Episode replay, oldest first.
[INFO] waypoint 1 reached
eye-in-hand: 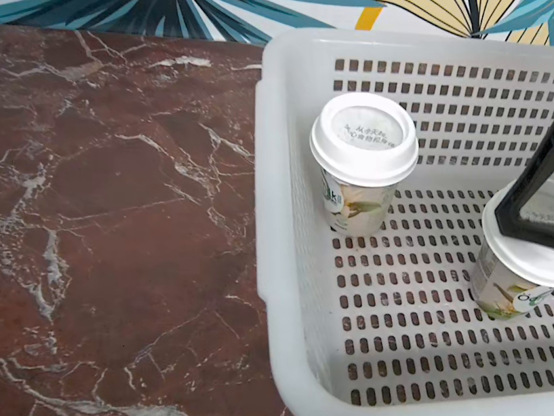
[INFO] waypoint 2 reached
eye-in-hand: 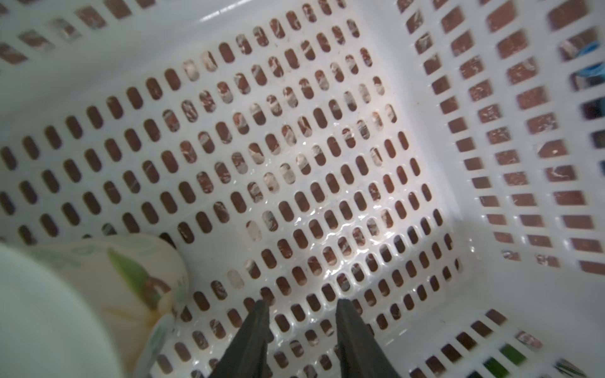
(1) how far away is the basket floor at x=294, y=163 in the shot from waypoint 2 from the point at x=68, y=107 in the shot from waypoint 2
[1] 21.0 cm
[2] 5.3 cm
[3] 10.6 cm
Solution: [3] 10.6 cm
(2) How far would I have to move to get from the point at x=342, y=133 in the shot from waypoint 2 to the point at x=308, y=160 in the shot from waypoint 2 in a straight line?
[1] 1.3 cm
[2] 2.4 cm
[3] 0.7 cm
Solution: [2] 2.4 cm
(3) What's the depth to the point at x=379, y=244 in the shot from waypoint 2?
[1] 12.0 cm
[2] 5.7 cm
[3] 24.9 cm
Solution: [1] 12.0 cm
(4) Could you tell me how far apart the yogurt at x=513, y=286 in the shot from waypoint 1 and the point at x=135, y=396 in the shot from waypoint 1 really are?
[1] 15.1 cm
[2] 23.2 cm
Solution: [2] 23.2 cm
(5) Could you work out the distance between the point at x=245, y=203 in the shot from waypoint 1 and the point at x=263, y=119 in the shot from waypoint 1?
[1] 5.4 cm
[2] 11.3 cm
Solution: [2] 11.3 cm
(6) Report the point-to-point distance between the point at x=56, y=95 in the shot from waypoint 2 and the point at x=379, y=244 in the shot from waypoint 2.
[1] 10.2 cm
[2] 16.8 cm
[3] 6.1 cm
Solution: [2] 16.8 cm
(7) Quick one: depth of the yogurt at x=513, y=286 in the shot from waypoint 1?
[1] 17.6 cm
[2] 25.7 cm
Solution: [2] 25.7 cm
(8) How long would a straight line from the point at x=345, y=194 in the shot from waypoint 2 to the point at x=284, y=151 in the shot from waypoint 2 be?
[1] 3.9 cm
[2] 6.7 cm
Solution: [1] 3.9 cm
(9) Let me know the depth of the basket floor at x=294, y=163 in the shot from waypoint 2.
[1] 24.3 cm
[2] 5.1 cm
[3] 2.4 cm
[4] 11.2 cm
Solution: [4] 11.2 cm
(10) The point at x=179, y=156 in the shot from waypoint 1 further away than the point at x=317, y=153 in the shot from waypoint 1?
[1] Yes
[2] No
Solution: [1] Yes
